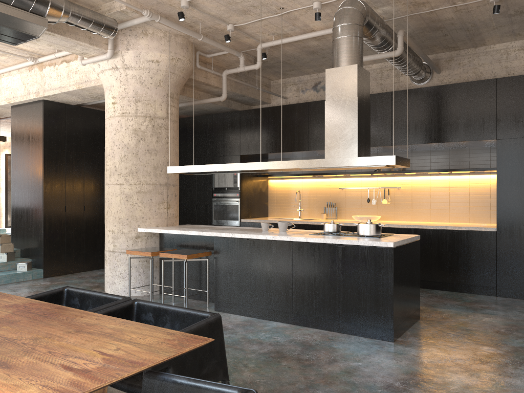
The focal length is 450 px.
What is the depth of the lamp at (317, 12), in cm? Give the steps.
Endpoints: (317, 1), (317, 21)
Actual size ≈ 24.7 cm
Size in the image = 21 − 1 = 20 px
Distance from the camera = focal length × actual size / size in the image = 450 × 24.7 / 20 = 555.8 cm
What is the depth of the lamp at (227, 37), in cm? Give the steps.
Endpoints: (231, 23), (226, 42)
Actual size ≈ 27.6 cm
Size in the image = √((231 − 226)² + (42 − 23)²) = 20 px
Distance from the camera = focal length × actual size / size in the image = 450 × 27.6 / 20 = 621.0 cm
